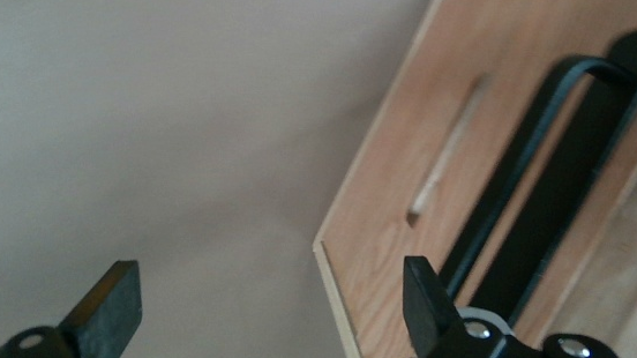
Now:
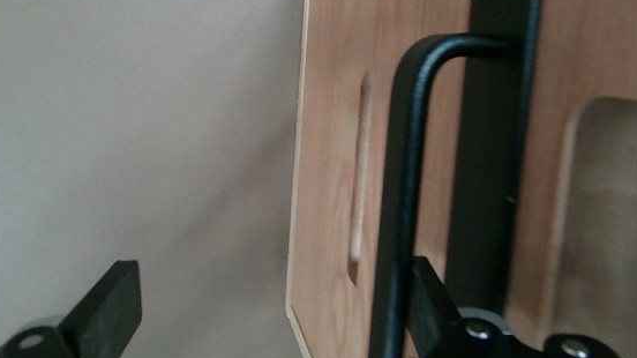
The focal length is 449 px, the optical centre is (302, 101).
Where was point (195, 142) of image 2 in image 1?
[301, 82]
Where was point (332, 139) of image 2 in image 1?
[424, 117]
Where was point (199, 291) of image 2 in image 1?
[254, 201]
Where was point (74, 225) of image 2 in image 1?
[185, 109]
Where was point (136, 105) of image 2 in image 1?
[270, 35]
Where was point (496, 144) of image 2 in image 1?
[595, 137]
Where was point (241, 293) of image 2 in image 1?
[284, 217]
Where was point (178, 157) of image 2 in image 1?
[283, 89]
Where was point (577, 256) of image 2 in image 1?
[631, 212]
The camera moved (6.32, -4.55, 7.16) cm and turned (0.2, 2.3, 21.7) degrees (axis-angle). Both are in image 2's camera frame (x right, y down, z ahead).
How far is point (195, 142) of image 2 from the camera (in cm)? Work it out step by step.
Same point in image 1: (301, 82)
Lens distortion: small
Corrected for the turn = (301, 82) rotated by (-0.2, -2.3, -21.7) degrees = (277, 89)
Parallax in x = 277 - 195 = 82 px
Pixels from centre = 277 - 302 = -25 px
Depth = (focal length * move right - pixels from centre * move ahead) / parallax = (449 * 6.32 - (-25) * 7.16) / 82 = (2837.68 - (-179)) / 82 = 3016.68 / 82 = 36.8 cm
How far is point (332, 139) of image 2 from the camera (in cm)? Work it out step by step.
Same point in image 1: (424, 117)
Lens distortion: small
Corrected for the turn = (424, 117) rotated by (-0.2, -2.3, -21.7) degrees = (403, 76)
Parallax in x = 403 - 332 = 71 px
Pixels from centre = 403 - 302 = 101 px
Depth = (focal length * move right - pixels from centre * move ahead) / parallax = (449 * 6.32 - 101 * 7.16) / 71 = (2837.68 - 723.16) / 71 = 2114.52 / 71 = 29.8 cm
